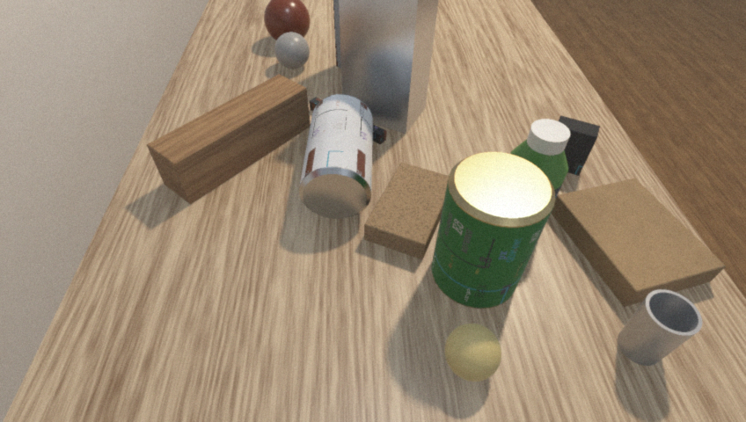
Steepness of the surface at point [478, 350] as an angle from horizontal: 23 degrees
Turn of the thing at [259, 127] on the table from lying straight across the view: 51 degrees
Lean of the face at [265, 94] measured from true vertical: 90 degrees
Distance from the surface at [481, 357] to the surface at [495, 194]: 11 cm
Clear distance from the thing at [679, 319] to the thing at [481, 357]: 10 cm
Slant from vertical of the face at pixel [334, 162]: 89 degrees
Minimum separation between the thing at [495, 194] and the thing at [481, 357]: 3 cm
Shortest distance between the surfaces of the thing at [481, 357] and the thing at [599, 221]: 13 cm
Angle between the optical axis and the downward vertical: 43 degrees
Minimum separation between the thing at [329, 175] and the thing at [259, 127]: 3 cm
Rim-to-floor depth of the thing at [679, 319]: 5 cm
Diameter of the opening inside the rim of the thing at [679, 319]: 3 cm
